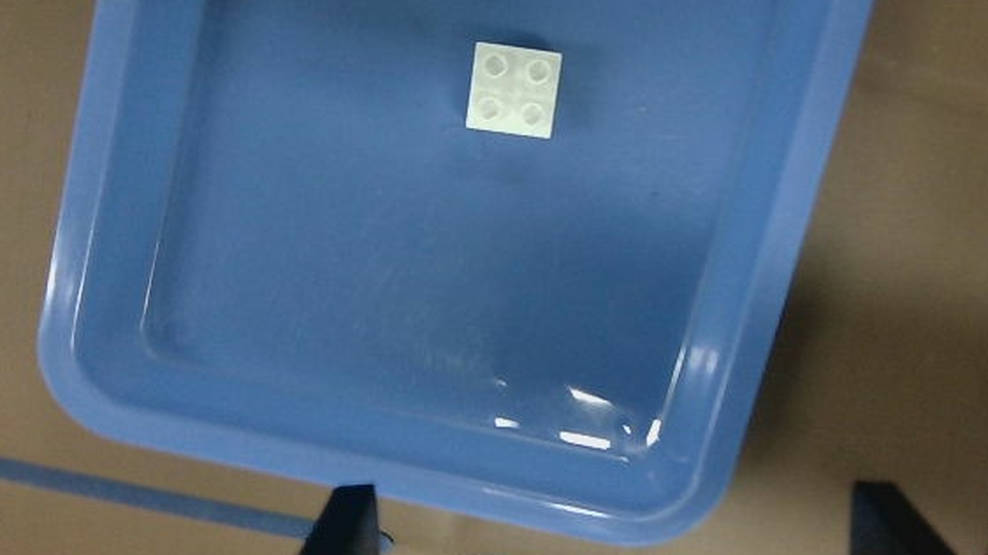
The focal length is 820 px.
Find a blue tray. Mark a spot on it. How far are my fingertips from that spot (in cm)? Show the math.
Where the fingertips would meet: at (618, 497), depth ≈ 16.0 cm
Blue tray: at (322, 281), depth ≈ 36.6 cm
Ahead = object depth − fingertip depth = 36.6 − 16.0 = 20.6 cm
Right of the fingertips ≈ -11.7 cm
Down from the fingertips ≈ -2.3 cm
Distance = √(ahead² + right² + down²) = √(20.6² + (-11.7)² + (-2.3)²) = 23.8 cm
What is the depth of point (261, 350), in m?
0.36
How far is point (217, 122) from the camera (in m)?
0.35
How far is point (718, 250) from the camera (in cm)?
36.5
